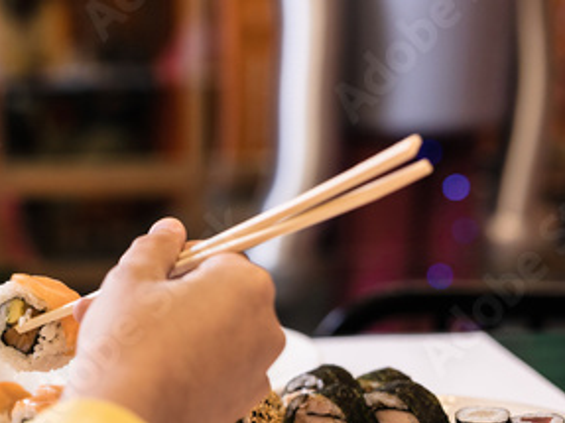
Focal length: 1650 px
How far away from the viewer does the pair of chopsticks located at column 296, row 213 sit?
about 27.5 inches
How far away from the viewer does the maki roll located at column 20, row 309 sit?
about 29.7 inches
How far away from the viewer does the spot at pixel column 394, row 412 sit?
about 30.2 inches
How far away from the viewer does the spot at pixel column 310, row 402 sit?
about 30.2 inches
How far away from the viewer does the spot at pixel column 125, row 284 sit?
about 23.5 inches
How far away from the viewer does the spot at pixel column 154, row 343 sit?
about 22.2 inches
